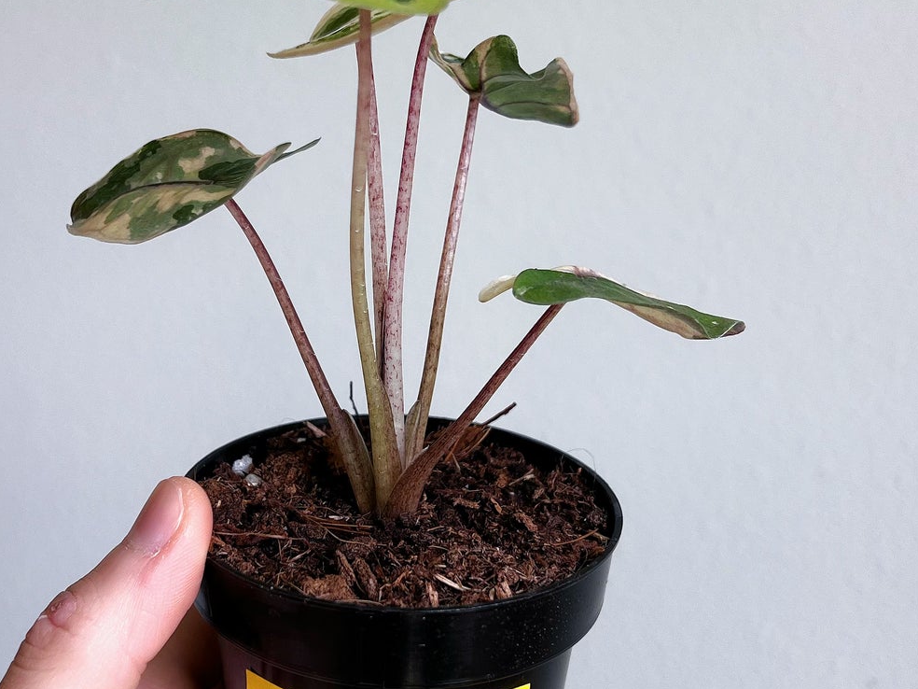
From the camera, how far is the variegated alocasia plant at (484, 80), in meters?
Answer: 0.293 meters
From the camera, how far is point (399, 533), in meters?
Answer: 0.292 meters
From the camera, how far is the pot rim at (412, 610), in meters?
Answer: 0.263 meters
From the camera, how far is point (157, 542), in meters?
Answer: 0.273 meters
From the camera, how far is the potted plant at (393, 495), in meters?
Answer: 0.294 meters
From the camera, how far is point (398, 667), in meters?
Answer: 0.268 meters
